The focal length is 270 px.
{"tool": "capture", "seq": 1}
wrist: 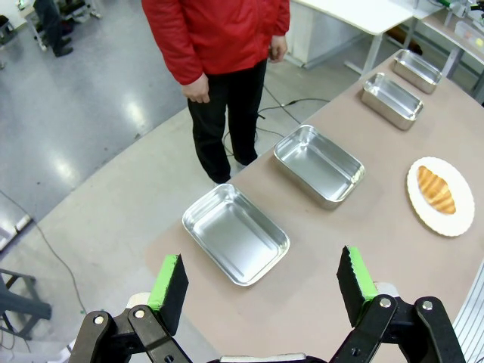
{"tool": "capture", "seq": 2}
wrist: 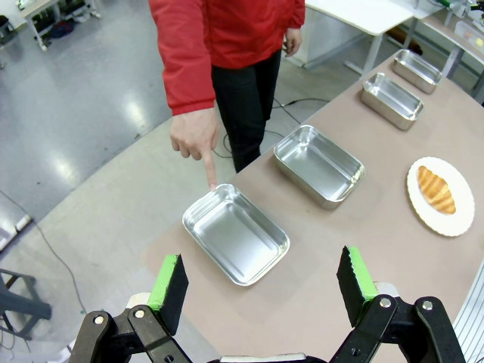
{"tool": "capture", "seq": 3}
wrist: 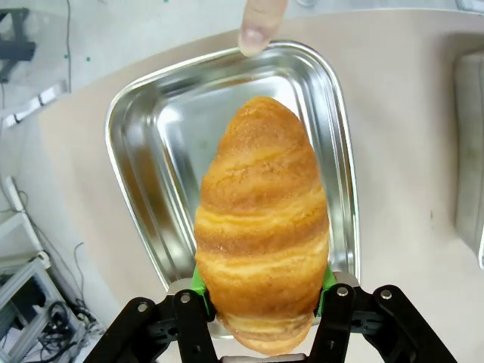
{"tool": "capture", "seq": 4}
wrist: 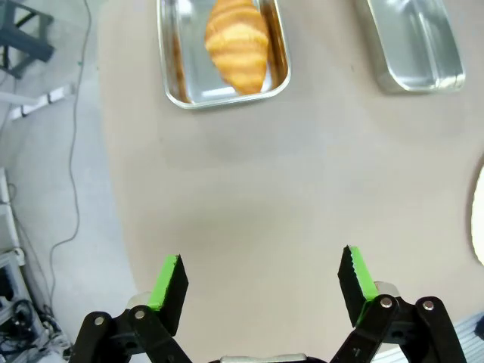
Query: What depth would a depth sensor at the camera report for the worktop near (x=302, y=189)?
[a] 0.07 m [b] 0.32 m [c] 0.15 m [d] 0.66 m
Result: [b]
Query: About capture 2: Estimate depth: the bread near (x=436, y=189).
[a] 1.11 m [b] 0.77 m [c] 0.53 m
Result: [c]
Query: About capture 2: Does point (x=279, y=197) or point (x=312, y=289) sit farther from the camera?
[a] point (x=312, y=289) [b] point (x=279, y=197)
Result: [b]
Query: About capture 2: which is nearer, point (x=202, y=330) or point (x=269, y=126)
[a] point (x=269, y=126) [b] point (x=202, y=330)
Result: [b]
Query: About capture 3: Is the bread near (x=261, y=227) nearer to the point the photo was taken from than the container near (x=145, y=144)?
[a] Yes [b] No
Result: [a]
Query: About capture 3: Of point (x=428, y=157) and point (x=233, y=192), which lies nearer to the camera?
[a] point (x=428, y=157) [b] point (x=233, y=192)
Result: [b]
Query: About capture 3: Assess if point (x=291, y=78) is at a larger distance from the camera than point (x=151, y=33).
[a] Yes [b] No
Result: [b]
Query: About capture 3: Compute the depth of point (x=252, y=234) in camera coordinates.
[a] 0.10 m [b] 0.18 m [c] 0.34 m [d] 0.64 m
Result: [a]
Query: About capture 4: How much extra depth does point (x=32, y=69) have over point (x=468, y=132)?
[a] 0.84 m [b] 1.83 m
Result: [a]
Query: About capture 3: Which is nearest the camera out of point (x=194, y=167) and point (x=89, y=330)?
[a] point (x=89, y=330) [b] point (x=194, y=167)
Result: [b]
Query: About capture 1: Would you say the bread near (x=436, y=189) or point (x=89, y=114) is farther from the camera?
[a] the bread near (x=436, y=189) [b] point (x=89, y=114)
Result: [b]
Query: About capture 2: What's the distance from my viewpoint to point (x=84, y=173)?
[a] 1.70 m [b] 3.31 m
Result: [a]
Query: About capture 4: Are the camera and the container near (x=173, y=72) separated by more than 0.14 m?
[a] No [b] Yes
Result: [b]
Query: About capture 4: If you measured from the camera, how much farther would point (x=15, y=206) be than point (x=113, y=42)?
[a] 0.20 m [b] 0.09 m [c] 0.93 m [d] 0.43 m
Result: [c]
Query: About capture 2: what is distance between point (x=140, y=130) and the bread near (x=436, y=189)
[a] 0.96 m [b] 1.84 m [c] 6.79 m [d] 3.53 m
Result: [b]
